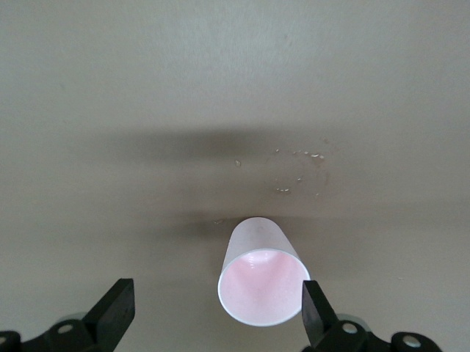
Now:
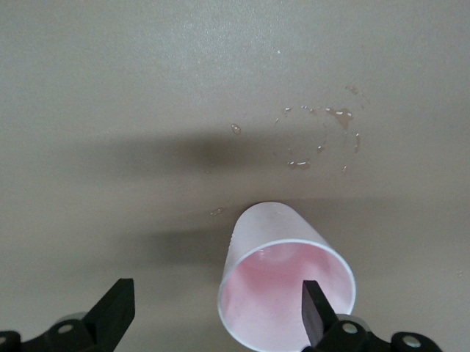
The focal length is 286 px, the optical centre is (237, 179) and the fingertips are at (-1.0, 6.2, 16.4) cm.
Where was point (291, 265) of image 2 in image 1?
[270, 266]
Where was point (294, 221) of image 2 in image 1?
[276, 235]
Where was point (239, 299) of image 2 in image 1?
[232, 286]
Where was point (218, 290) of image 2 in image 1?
[219, 279]
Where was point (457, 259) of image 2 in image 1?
[399, 268]
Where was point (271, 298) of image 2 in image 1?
[254, 287]
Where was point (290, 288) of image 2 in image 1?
[269, 281]
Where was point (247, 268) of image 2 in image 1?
[240, 265]
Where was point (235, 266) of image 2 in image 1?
[231, 263]
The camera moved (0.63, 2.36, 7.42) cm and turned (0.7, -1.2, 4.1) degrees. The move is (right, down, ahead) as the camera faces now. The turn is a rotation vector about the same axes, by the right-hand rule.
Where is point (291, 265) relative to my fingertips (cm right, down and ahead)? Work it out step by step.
In image 1: (270, 266)
Lens distortion: small
Corrected for the turn = (270, 266) rotated by (-0.7, 1.2, -4.1) degrees = (283, 267)
Shift in x = 283 - 291 = -8 px, too small to triangulate
Estimated depth ≈ 22.9 cm
Right of the camera = (x - centre x) × depth / focal length = (291 - 237) × 22.9 / 286 = 4.3 cm
Down from the camera = (y - centre y) × depth / focal length = (265 - 179) × 22.9 / 286 = 6.9 cm
Offset = (right, down, depth) - fingertips = (4.3, 6.9, 22.9) - (-1.0, 6.2, 16.4) = (5.3, 0.7, 6.5) cm
Would the fingertips close on that exact spot? no
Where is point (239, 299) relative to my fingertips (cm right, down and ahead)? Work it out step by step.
In image 1: (232, 286)
Lens distortion: small
Corrected for the turn = (232, 286) rotated by (-0.7, 1.2, -4.1) degrees = (246, 290)
Shift in y = 290 - 299 = -9 px, too small to triangulate
Estimated depth ≈ 18.8 cm
Right of the camera = (x - centre x) × depth / focal length = (239 - 237) × 18.8 / 286 = 0.1 cm
Down from the camera = (y - centre y) × depth / focal length = (299 - 179) × 18.8 / 286 = 7.9 cm
Offset = (right, down, depth) - fingertips = (0.1, 7.9, 18.8) - (-1.0, 6.2, 16.4) = (1.1, 1.7, 2.4) cm
Would the fingertips close on that exact spot? no
